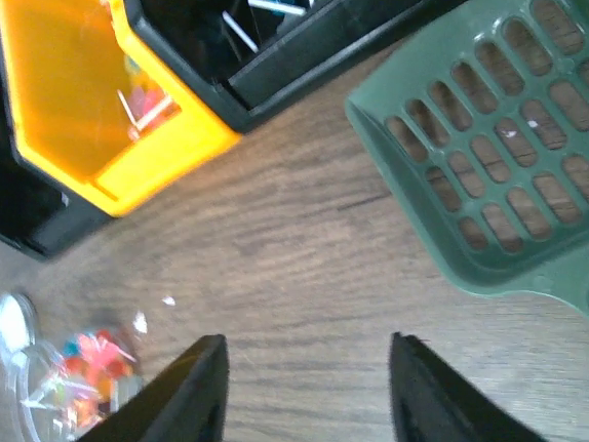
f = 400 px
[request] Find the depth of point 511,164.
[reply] About 15.0 centimeters.
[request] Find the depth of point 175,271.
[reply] About 27.7 centimeters.
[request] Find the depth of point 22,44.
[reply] About 24.4 centimeters.
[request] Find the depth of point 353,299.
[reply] About 19.5 centimeters.
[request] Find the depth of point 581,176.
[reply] About 13.7 centimeters.
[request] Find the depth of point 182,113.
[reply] About 19.5 centimeters.
